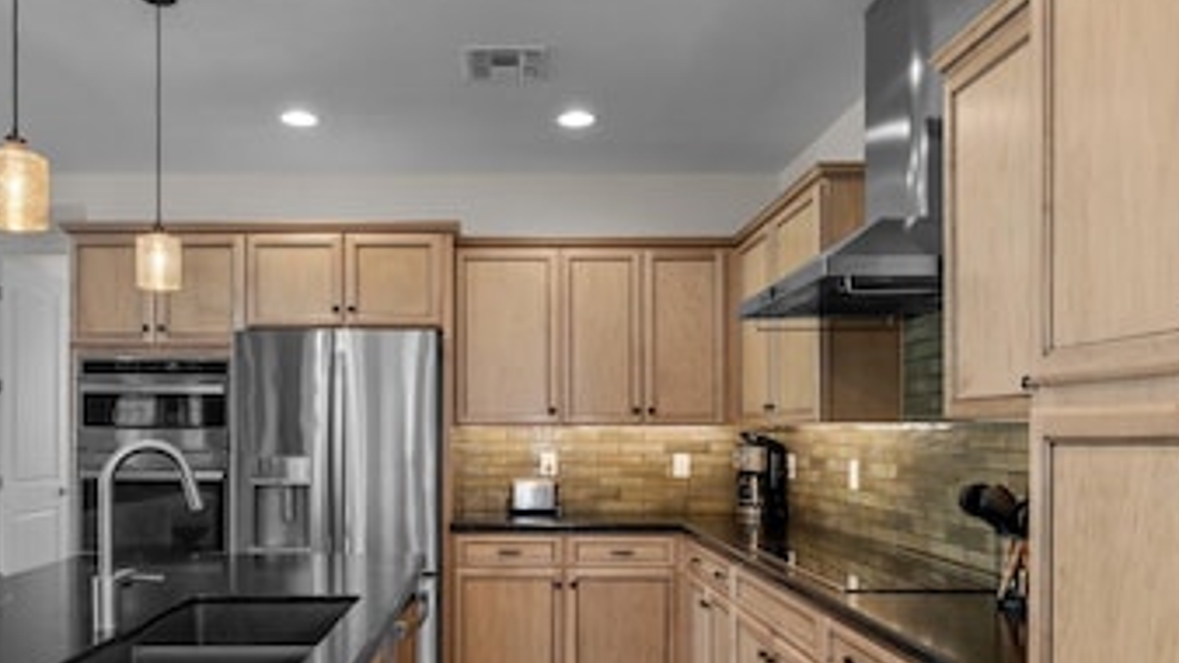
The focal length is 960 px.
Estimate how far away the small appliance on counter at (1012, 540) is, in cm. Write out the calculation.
Endpoints: (971, 482), (1024, 614)
True size: about 33.8 cm
Apparent size = sqrt((1024 - 971)^2 + (614 - 482)^2) = 142 px
Distance from the camera = focal length * true size / apparent size = 960 * 33.8 / 142 = 228.5 cm
